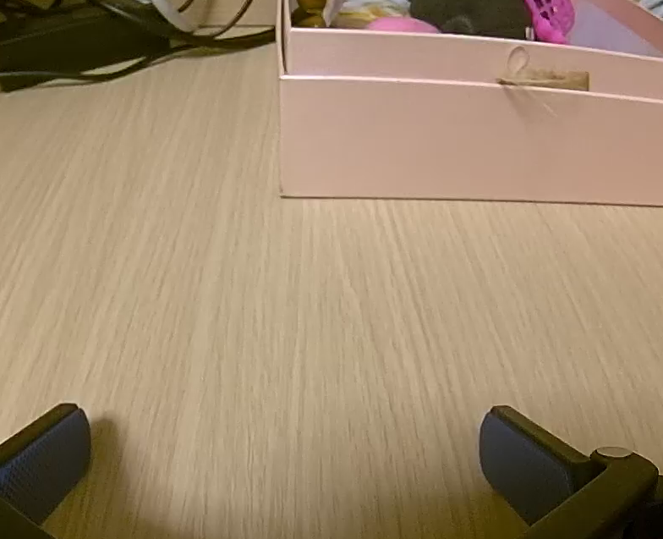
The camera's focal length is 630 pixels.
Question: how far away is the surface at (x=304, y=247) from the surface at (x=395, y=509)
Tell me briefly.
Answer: I get 11.0cm.

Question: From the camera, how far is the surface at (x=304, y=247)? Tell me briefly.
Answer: Depth: 23.3cm.

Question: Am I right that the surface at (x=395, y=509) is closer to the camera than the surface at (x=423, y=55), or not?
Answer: yes

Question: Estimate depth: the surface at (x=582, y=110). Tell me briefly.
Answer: Approximately 24.1cm.

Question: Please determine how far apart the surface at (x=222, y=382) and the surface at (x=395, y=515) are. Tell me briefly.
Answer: Somewhere around 6.4cm.

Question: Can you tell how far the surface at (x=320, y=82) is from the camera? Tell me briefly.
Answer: Looks like 22.8cm.

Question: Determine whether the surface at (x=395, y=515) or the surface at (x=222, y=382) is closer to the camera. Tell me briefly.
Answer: The surface at (x=395, y=515) is closer to the camera.

